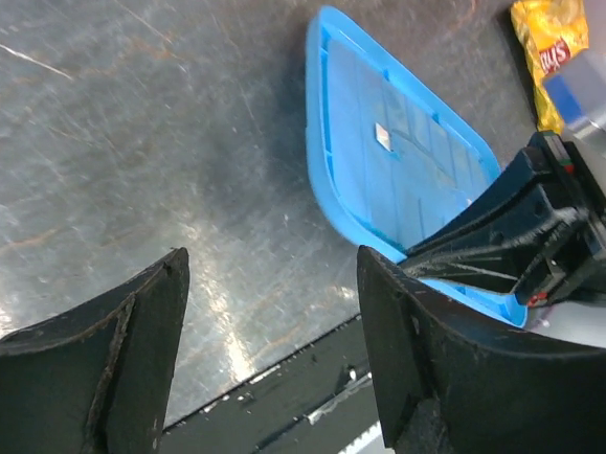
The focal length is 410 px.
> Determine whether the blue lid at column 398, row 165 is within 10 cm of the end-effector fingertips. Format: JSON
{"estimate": false}
